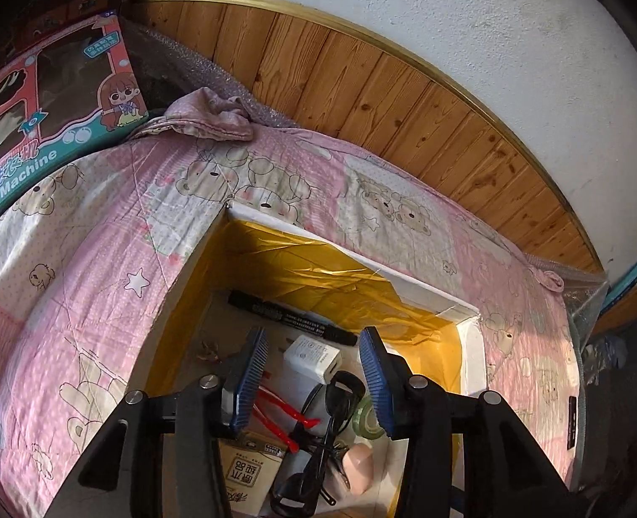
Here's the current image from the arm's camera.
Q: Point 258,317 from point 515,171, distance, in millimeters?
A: 571 mm.
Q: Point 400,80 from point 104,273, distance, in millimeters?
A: 498 mm.
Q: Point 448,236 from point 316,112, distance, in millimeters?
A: 343 mm.
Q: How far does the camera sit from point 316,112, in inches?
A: 16.6 in.
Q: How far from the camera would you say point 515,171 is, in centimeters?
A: 41.5 cm.
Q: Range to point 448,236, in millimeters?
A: 462 mm.
